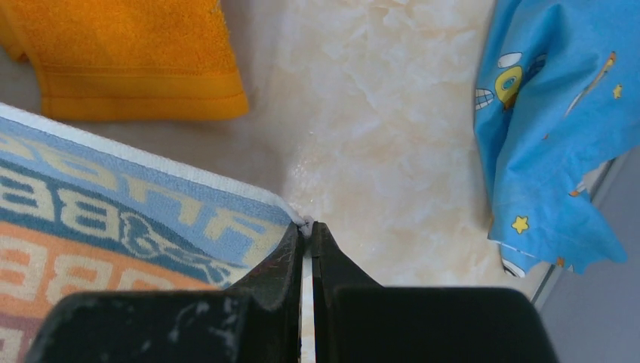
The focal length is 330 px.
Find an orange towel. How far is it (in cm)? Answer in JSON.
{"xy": [132, 58], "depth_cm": 18.1}
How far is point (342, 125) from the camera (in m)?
0.231
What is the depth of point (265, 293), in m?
0.073
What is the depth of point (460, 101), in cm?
24.4
